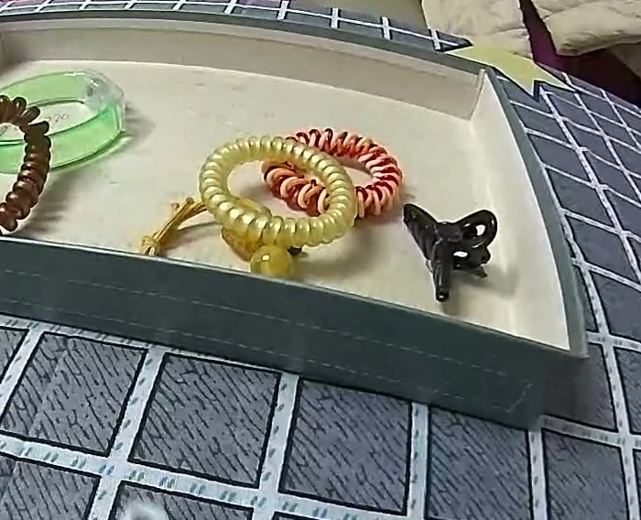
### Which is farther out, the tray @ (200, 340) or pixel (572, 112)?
Pixel (572, 112), by depth.

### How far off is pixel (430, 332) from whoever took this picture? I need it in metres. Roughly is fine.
Close to 0.14 metres.

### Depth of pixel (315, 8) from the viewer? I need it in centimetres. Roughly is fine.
That's 43 centimetres.

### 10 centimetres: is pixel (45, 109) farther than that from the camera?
yes

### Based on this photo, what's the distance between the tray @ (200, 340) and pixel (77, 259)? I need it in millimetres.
My estimate is 41 millimetres.

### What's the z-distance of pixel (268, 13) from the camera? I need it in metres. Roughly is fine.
0.41 metres, roughly.

